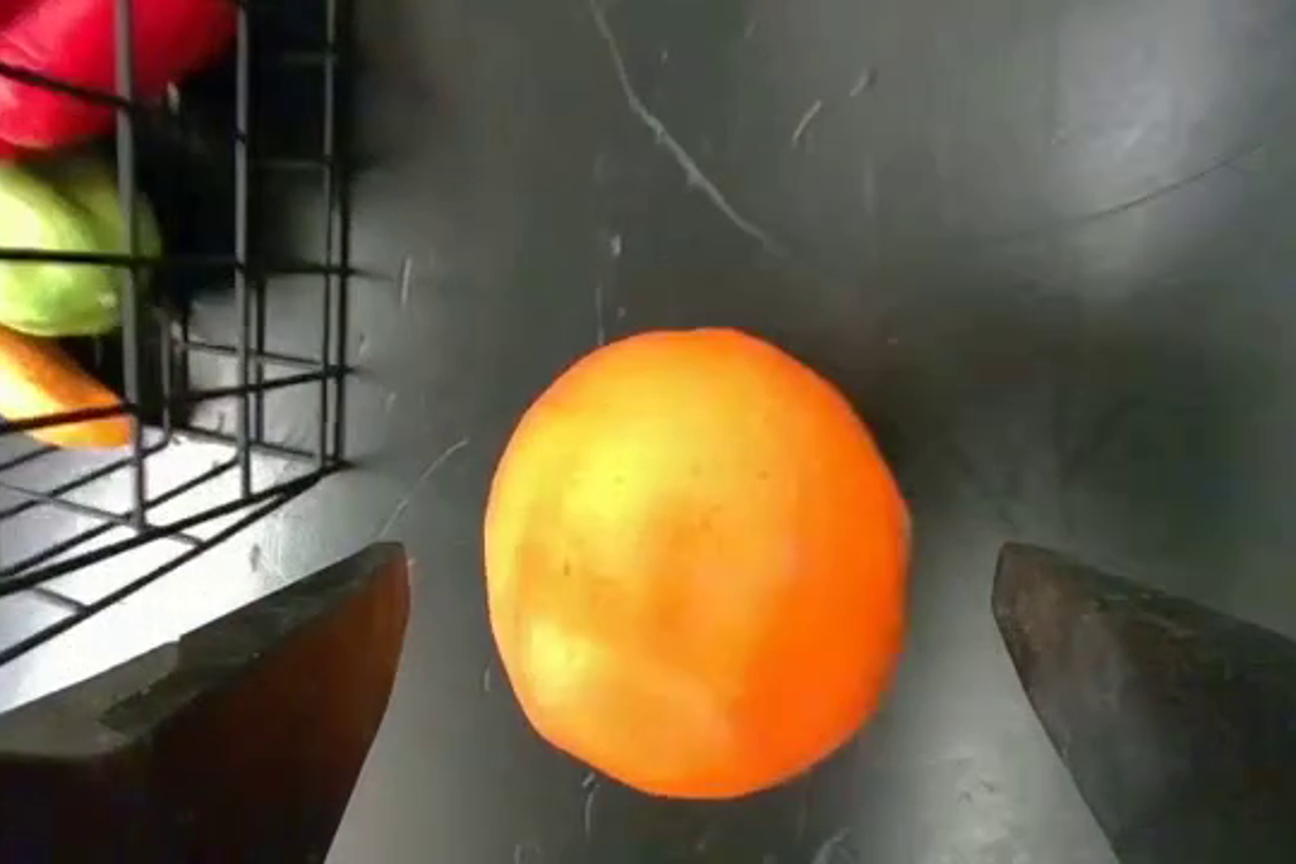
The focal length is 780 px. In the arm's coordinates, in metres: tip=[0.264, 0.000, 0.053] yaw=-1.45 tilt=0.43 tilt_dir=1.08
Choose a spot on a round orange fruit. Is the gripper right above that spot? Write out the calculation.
Round orange fruit: pixel (678, 529)
Going straight down, the gripper lands at: (707, 575)
Error right in the image: about -0.001 m
Error up in the image: about 0.009 m
Image right, in the arm's axes = (cos(yaw), sin(yaw)) = (cos(-1.45), sin(-1.45)) = (0.121, -0.993)
Image up, in the arm's axes = (-sin(yaw), cos(yaw)) = (0.993, 0.121)
Move = error right * image right + error up * image up = -0.001 * (0.121, -0.993) + 0.009 * (0.993, 0.121) = (0.009, 0.002) m
Target = tip + move = (0.264, 0.000) + (0.009, 0.002) = (0.273, 0.002) m
Length of the move = sqrt(0.009^2 + 0.002^2) = 0.009 m
Lined up (within 0.02 m)? 0.009 < 0.02, so yes
